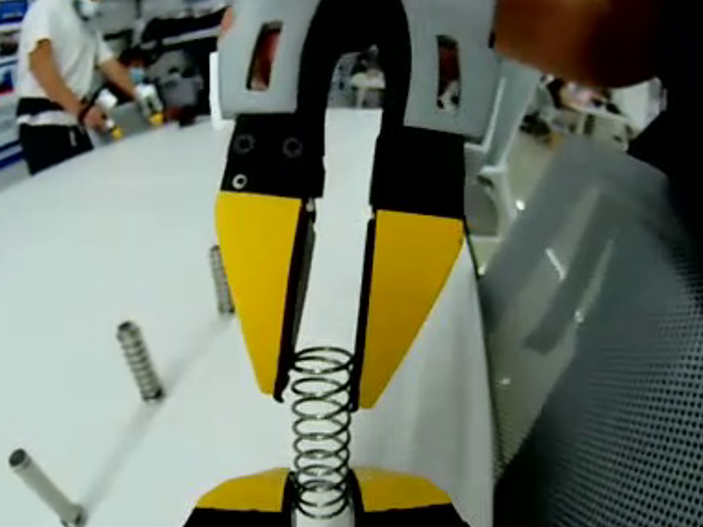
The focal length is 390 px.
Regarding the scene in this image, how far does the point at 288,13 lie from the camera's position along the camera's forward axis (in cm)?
9.6

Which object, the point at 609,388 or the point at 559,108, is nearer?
the point at 609,388

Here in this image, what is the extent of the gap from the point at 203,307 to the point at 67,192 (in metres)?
0.623

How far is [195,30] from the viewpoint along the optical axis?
1974 millimetres

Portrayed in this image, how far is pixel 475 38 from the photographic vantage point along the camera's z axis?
9.5cm

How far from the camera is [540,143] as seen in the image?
4.363 m

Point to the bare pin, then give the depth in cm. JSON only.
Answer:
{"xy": [45, 488], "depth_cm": 11.6}

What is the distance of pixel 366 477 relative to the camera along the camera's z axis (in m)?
0.092

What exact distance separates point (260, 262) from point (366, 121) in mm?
1251

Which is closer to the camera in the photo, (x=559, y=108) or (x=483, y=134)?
(x=483, y=134)

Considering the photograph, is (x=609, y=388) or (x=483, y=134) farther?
(x=609, y=388)

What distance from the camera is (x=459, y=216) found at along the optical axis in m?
0.087

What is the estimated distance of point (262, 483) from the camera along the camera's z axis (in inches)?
3.39

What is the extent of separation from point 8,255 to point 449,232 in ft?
2.001

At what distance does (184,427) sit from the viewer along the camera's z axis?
20.5 cm

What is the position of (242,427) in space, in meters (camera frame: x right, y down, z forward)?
(-0.063, 0.096, 0.209)

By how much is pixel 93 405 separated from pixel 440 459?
22.3cm

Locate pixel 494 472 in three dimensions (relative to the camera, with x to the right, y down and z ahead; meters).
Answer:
(0.090, 0.125, 0.205)
